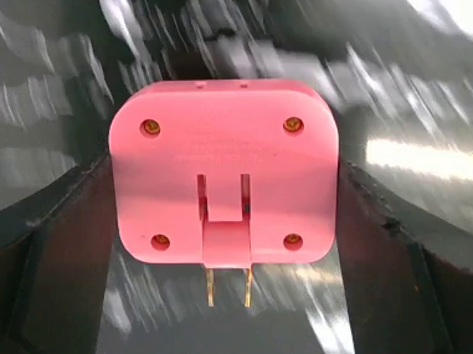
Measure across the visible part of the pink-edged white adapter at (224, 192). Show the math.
Physical span ~ 5.5 cm
Edges: (224, 81), (224, 267)
Apparent span = 267 - 81 = 186 px
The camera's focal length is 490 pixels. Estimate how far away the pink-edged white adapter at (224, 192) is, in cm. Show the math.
Distance from the camera = focal length * physical span / apparent span = 490 * 5.5 / 186 = 14.5 cm
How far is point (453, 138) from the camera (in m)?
0.162
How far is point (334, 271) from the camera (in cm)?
18.1
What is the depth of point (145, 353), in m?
0.200
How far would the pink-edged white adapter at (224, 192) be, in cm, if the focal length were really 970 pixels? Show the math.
Distance from the camera = focal length * physical span / apparent span = 970 * 5.5 / 186 = 28.7 cm
